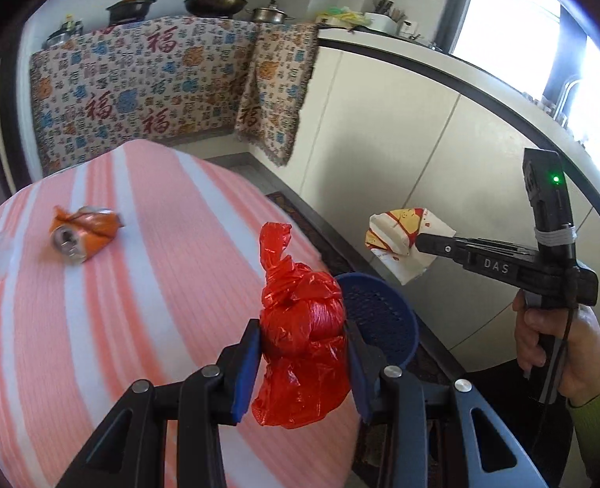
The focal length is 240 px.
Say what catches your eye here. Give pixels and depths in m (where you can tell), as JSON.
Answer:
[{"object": "carton", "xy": [403, 241], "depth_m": 0.200}, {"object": "crushed orange can", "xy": [83, 235]}, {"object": "knotted red plastic bag", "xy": [301, 335], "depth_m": 0.103}, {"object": "blue mesh bin", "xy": [384, 315]}, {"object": "pink-and-white striped cloth", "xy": [128, 304], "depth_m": 0.178}]

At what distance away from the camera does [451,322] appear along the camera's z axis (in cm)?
57.4

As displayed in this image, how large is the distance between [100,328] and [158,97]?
921 millimetres

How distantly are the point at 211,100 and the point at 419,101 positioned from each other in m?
0.810

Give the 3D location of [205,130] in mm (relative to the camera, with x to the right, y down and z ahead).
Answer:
(-426, -519, 952)

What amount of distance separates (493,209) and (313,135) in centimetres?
64.1

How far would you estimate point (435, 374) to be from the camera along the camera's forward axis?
662mm

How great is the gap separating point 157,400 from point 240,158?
4.262 feet

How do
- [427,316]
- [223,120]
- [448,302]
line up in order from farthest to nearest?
[223,120], [427,316], [448,302]

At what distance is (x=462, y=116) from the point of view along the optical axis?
40.7 cm

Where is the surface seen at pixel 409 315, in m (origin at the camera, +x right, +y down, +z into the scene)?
(0.250, 0.159, 0.490)

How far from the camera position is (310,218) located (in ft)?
3.345

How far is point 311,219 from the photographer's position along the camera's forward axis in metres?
1.007

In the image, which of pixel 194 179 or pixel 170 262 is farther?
pixel 194 179

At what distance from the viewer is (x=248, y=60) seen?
0.799 meters

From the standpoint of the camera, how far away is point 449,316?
0.577 m

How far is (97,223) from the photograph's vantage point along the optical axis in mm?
188

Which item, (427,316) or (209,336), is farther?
(427,316)
